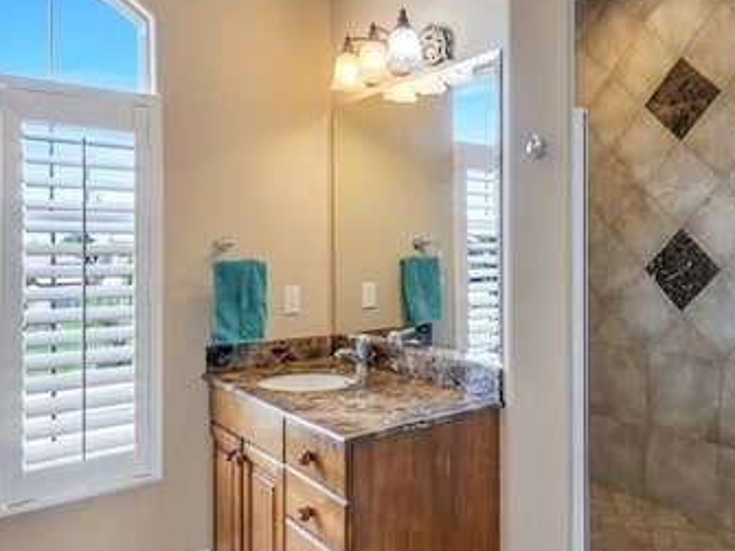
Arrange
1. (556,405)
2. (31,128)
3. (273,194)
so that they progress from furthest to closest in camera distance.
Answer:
(273,194), (31,128), (556,405)

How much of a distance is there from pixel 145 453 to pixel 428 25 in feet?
6.56

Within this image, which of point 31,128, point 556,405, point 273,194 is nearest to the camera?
point 556,405

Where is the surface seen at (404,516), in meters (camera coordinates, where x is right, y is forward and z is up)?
(0.13, 1.75, -0.70)

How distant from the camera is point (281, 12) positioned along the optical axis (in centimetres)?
277

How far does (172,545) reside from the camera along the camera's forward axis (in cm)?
260

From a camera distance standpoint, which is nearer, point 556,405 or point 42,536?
point 556,405

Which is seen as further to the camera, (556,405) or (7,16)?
(7,16)

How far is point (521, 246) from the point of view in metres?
1.90

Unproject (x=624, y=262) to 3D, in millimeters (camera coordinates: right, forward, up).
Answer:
(1432, 3049, 74)

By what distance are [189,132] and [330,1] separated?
95cm

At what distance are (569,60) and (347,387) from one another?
4.76 ft

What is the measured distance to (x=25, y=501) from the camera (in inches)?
91.4

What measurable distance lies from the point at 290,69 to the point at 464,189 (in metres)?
1.10

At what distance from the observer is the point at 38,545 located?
2.38 meters

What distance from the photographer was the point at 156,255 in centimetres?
252

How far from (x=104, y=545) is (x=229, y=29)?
82.8 inches

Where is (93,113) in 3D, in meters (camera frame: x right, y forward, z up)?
(-0.96, 2.40, 0.60)

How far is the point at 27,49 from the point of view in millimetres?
2343

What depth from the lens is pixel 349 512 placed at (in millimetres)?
1675

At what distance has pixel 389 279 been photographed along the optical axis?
2.59m

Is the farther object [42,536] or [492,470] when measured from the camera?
[42,536]

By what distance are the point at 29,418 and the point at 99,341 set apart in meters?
0.32
